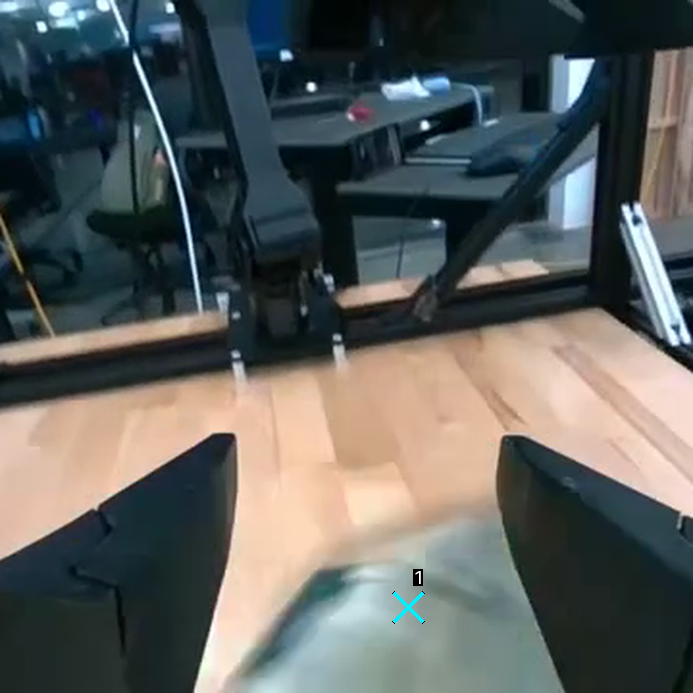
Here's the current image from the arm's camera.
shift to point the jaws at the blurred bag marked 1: right: 50 mm / down: 214 mm
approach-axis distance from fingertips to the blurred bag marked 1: 201 mm
